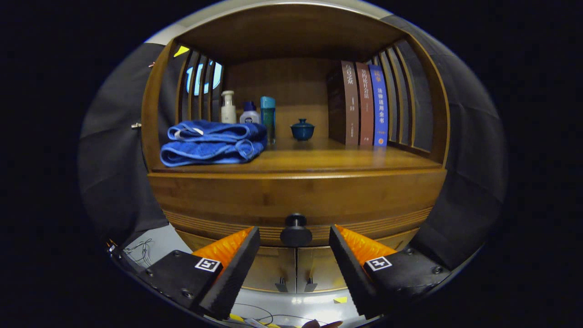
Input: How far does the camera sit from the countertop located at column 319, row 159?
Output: About 8.5 inches from the camera.
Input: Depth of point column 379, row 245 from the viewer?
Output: Maybe 3.5 inches.
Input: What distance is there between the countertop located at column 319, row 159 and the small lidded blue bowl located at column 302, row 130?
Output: I'd say 7.8 inches.
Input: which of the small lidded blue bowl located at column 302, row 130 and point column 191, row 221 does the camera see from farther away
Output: I'd go with the small lidded blue bowl located at column 302, row 130.
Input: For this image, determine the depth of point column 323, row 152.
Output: Around 10.3 inches.
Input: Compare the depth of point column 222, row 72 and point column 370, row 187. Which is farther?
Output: That's point column 222, row 72.
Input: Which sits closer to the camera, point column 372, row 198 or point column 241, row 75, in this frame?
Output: That would be point column 372, row 198.
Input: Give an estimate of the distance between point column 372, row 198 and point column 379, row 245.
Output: It comes to 3.9 inches.
